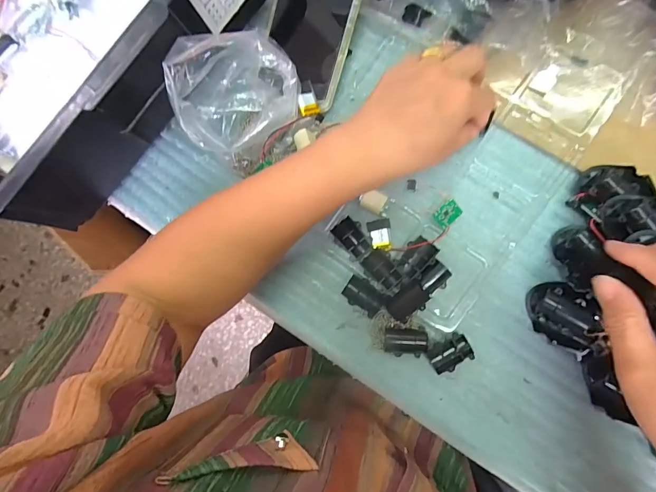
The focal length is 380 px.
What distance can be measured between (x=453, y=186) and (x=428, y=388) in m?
0.187

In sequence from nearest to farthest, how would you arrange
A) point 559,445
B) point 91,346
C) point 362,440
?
point 91,346, point 362,440, point 559,445

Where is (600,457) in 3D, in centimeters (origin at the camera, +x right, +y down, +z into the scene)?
(22.9, 17.8, 32.0)

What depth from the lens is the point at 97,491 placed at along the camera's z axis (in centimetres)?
17.1

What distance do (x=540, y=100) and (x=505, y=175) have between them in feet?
0.253

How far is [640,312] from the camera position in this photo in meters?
0.226

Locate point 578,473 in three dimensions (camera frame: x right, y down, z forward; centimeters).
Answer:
(21.2, 19.3, 32.3)

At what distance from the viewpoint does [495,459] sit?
330mm

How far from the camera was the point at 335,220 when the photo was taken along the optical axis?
36.2 cm

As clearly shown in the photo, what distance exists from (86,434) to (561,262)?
0.358 meters

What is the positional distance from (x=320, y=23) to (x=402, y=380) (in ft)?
1.584

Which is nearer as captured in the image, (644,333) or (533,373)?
(644,333)

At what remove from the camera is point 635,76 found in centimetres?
33.9

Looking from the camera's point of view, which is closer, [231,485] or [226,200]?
[231,485]

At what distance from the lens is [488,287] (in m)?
0.343

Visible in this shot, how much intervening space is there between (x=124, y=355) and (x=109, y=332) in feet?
0.058

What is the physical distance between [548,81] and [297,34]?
0.337 m

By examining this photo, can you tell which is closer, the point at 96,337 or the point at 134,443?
the point at 134,443

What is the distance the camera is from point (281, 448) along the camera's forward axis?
9.34 inches

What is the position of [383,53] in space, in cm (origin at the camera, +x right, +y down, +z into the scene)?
(5.6, -19.3, 38.3)

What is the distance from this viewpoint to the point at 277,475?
0.743 ft

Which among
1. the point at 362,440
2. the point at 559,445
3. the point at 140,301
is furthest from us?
the point at 559,445

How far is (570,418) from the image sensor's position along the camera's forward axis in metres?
0.328
